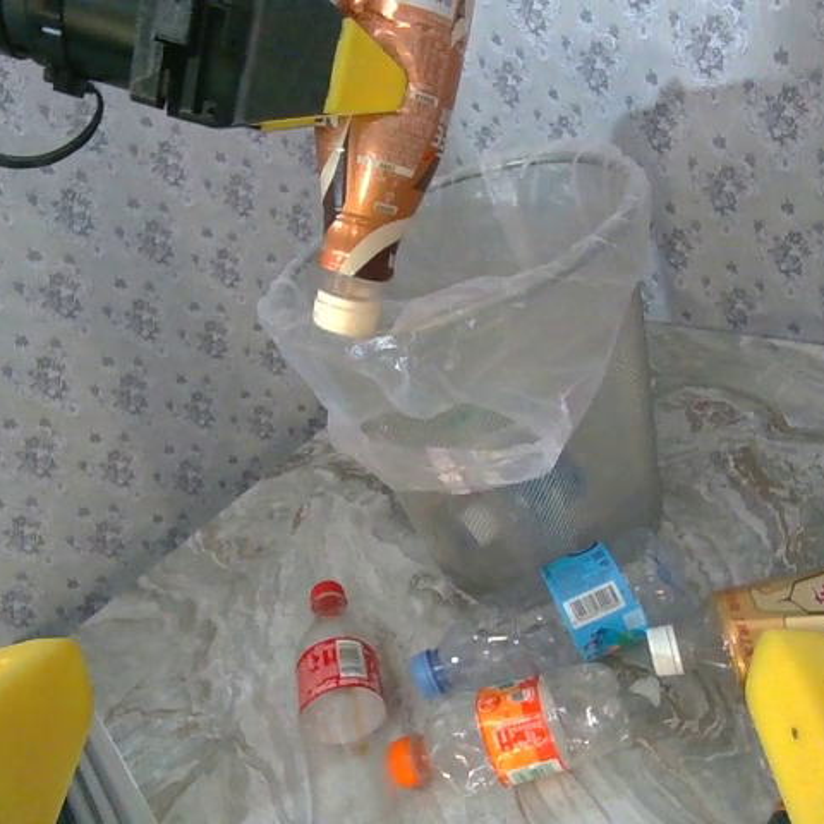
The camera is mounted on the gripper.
[request] From the wrist camera view, how far is the liner bag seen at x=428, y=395 from the fingertips?
[reply] Something like 0.275 metres.
[request] Checking alignment with the bin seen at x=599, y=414: does the arm go left or right?
[reply] Right, no doubt.
[request] Find the depth of the bin.
[reply] Depth: 0.444 metres.
